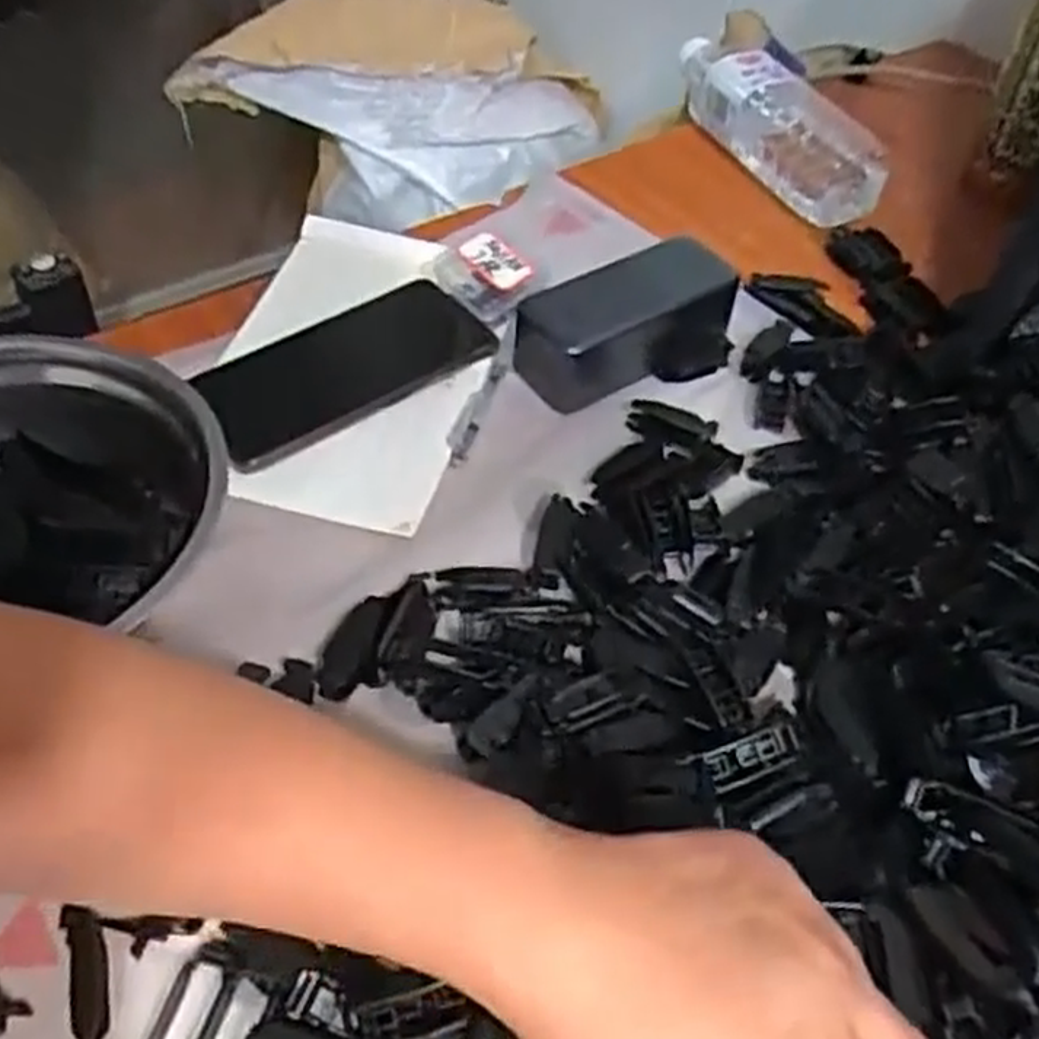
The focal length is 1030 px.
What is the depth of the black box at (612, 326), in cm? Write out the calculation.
Opposite edges: (512, 359), (737, 290)
Actual size: about 13.6 cm
Size in the image = sqrt((737 - 512)^2 + (359 - 290)^2) = 235 px
Distance = focal length * actual size / size in the image = 1030 * 13.6 / 235 = 59.6 cm
